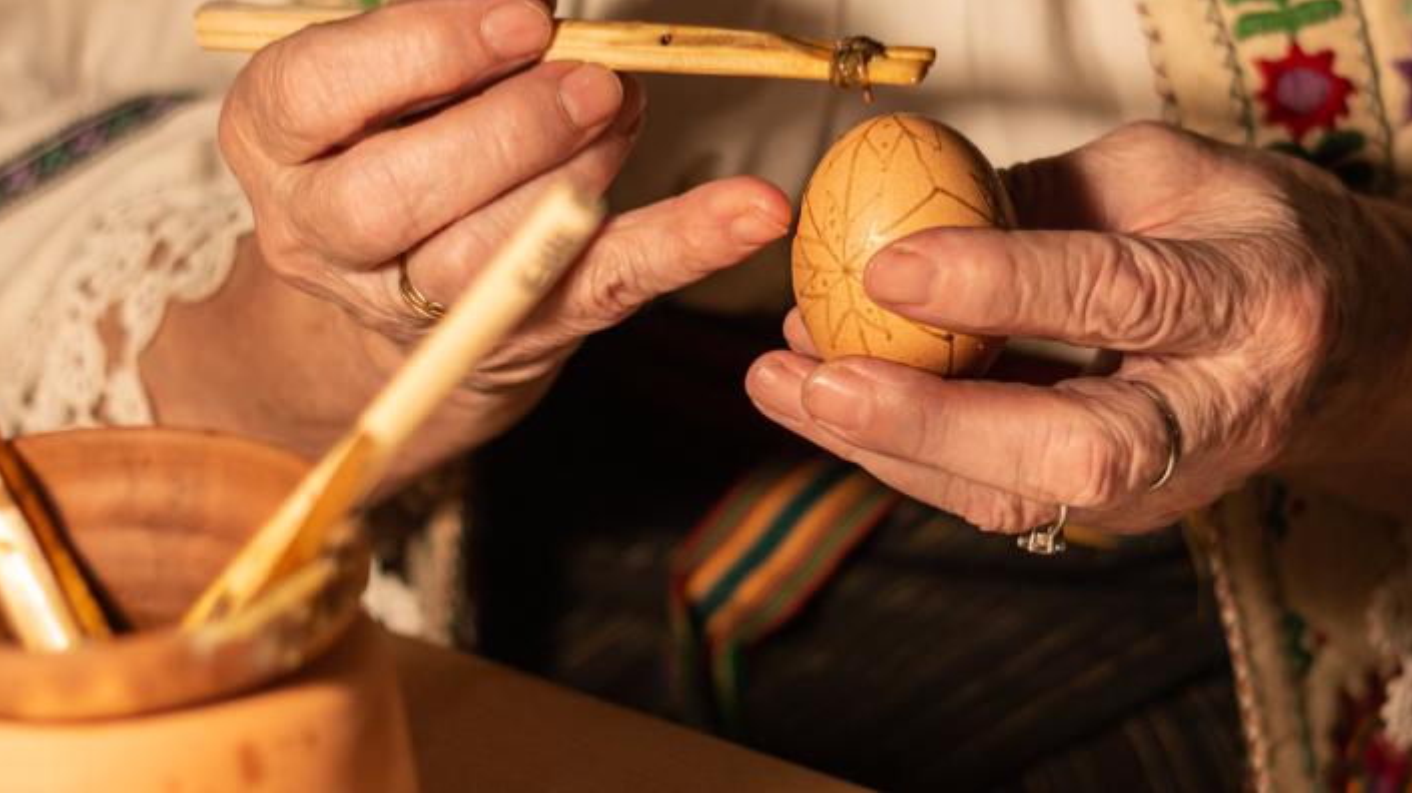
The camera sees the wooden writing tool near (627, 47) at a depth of seven hundred seven millimetres.
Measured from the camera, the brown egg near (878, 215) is seven hundred twenty-five millimetres away.
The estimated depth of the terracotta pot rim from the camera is five hundred twenty-four millimetres.
